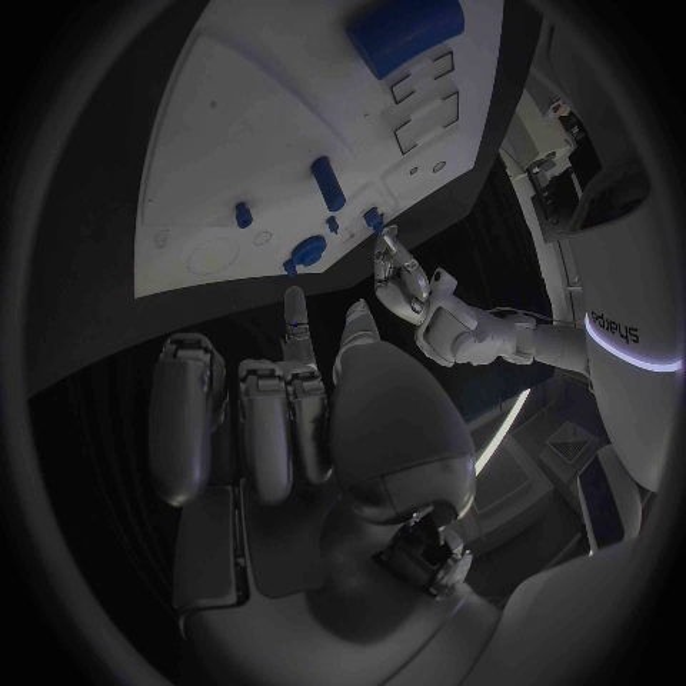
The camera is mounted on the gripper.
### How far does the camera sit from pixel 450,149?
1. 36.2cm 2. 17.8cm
2

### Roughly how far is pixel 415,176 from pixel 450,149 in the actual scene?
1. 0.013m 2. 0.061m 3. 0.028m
2

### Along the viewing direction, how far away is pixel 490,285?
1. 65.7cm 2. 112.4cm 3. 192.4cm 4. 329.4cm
2

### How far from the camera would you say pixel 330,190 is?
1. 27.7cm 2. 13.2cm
2

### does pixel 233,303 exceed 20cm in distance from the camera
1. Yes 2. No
1

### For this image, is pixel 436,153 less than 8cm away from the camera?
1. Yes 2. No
2

